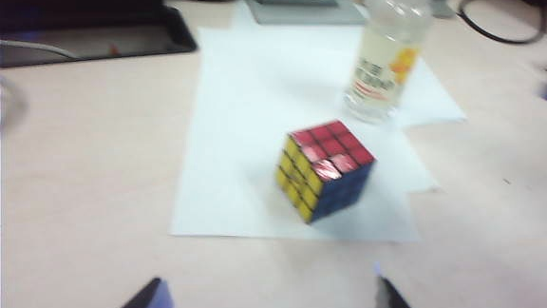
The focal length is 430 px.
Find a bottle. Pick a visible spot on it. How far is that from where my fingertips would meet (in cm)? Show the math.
Where the fingertips would meet: at (270, 283), depth ≈ 9.5 cm
Bottle: at (397, 26), depth ≈ 42.3 cm
Forward = object depth - fingertip depth = 42.3 - 9.5 = 32.8 cm
Right of the fingertips ≈ 9.3 cm
Down from the fingertips ≈ -12.1 cm
Total distance = √(forward² + right² + down²) = √(32.8² + 9.3² + (-12.1)²) = 36.2 cm
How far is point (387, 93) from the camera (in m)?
0.466
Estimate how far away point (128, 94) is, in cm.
45.0
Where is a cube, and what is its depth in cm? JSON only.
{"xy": [324, 168], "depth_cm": 34.2}
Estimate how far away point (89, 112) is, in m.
0.419
